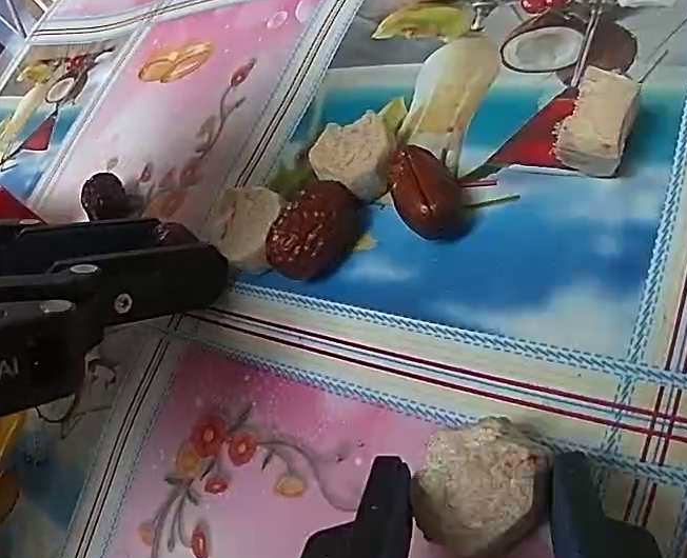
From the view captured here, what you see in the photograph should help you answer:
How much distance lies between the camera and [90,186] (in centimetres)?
24.2

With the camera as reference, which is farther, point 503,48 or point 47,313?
point 503,48

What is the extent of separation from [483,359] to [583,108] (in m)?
0.062

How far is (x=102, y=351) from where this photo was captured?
8.45 inches

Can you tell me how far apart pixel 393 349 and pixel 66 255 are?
107mm

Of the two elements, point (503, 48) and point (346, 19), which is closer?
point (503, 48)

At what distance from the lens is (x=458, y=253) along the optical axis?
159 millimetres

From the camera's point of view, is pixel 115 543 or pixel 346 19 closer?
pixel 115 543

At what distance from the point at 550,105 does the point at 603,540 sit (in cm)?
12.0

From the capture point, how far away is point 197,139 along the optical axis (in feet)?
0.799

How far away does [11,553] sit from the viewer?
0.641 feet

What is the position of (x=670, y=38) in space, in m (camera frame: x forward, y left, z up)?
(0.155, -0.088, 0.069)

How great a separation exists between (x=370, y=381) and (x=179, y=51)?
0.681 feet

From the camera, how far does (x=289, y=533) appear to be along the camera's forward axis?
0.482ft

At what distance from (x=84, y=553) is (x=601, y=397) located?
157 millimetres

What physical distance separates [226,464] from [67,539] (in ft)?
0.231

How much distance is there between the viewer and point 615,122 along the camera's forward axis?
13.2 centimetres

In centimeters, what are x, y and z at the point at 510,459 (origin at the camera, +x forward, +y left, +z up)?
(11.0, -2.9, -3.2)

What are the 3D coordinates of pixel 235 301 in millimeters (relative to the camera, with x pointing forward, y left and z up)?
(191, 32, -6)

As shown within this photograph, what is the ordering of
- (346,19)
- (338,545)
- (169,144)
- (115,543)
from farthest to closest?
(169,144), (346,19), (115,543), (338,545)

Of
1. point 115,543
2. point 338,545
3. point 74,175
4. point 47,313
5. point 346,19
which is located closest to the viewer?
point 338,545

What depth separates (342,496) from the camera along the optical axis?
0.474ft

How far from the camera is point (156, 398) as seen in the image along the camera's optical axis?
0.624 feet
